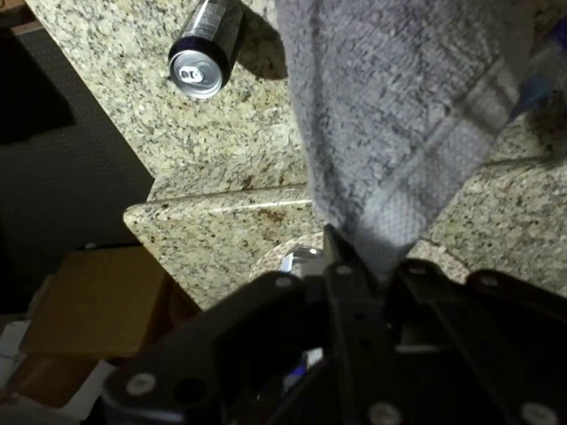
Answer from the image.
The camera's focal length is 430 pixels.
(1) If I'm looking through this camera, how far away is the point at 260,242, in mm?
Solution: 660
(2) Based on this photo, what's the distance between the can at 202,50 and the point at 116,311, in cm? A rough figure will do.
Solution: 187
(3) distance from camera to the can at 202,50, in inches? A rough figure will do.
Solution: 17
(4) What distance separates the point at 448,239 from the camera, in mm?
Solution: 658
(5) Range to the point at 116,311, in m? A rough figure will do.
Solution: 2.03
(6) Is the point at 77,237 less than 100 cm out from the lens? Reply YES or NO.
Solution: NO
